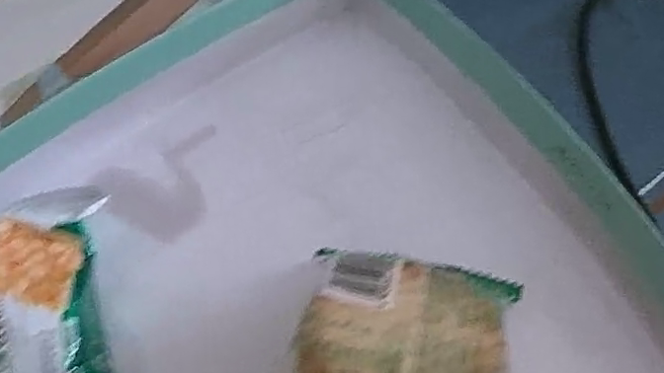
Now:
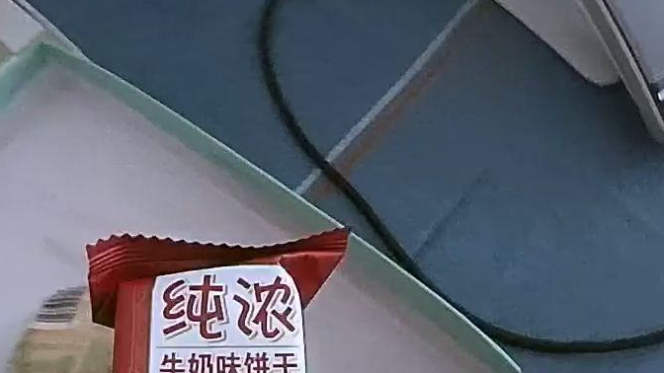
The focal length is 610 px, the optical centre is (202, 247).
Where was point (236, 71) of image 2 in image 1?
[549, 64]
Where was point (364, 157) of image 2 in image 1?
out of view
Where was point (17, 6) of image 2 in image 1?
out of view
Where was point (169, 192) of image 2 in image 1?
[474, 174]
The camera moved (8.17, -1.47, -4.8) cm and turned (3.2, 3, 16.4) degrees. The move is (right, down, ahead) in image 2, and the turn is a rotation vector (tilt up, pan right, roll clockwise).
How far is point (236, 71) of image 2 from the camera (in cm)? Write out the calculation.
In image 1: (549, 64)
Lens distortion: too large to triangulate
Depth by eye: about 25.1 cm
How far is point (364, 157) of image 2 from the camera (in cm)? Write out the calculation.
In image 1: out of view, so can't triangulate
Depth by eye: about 22.1 cm
